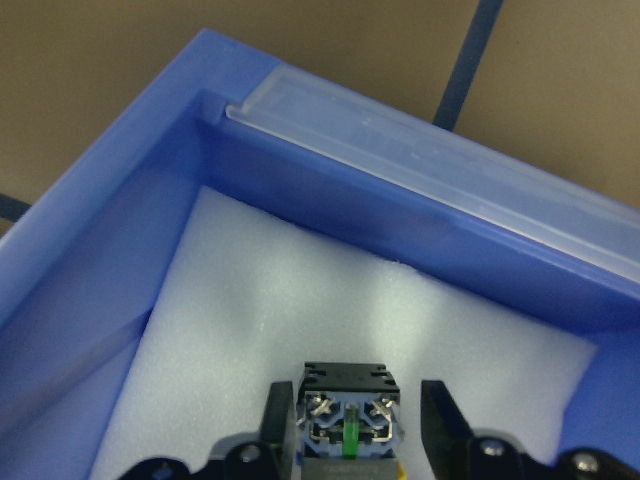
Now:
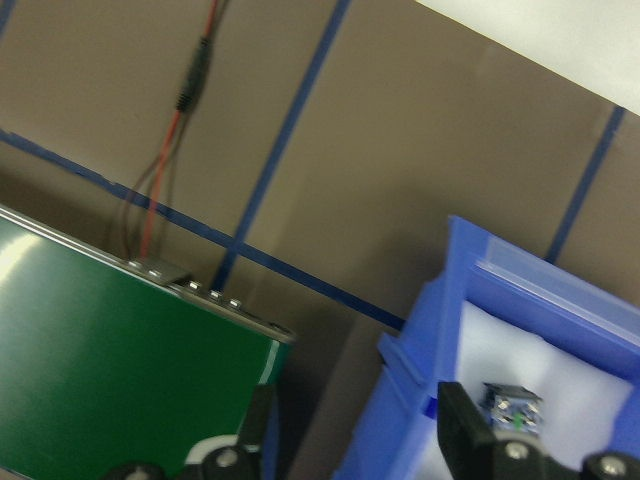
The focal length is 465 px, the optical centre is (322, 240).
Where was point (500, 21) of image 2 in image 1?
out of view
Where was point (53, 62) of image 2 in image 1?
out of view
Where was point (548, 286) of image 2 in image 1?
[392, 152]
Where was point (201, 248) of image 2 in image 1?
out of view
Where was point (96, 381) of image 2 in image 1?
out of view
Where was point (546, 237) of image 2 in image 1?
[429, 89]
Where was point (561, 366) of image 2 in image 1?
[457, 318]
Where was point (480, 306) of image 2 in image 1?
[298, 217]
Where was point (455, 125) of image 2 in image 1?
out of view
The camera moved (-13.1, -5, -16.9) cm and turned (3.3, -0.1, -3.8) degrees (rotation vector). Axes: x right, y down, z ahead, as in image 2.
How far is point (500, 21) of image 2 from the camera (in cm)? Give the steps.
In image 1: out of view, so can't triangulate
Depth by eye ~ 37.6 cm
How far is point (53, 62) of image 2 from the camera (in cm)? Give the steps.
In image 1: out of view, so can't triangulate
Depth by eye ~ 36.3 cm
